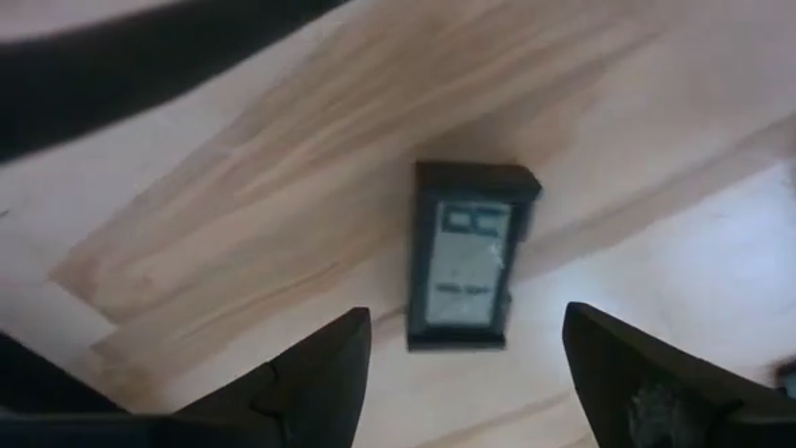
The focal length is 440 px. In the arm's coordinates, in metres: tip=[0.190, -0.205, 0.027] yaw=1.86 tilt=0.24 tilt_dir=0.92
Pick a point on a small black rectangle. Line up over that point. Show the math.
Small black rectangle: at (463, 256)
Where the gripper would land: (453, 263)
Offset right in the picture ≈ 0.003 m
Offset up in the picture ≈ 0.002 m
Picture right, in the arm's axes = (cos(yaw), sin(yaw)) = (cos(1.86), sin(1.86)) = (-0.285, 0.958)
Picture up, in the arm's axes = (-sin(yaw), cos(yaw)) = (-0.958, -0.285)
Move = offset right × picture right + offset up × picture up = 0.003 × (-0.285, 0.958) + 0.002 × (-0.958, -0.285) = (-0.003, 0.002) m
New position = tip + move = (0.190, -0.205) + (-0.003, 0.002) = (0.187, -0.203) m
Distance to move = √((-0.003)² + 0.002²) = 0.004 m
Lined up before moving (within 0.02 m)? 0.004 < 0.02, so yes
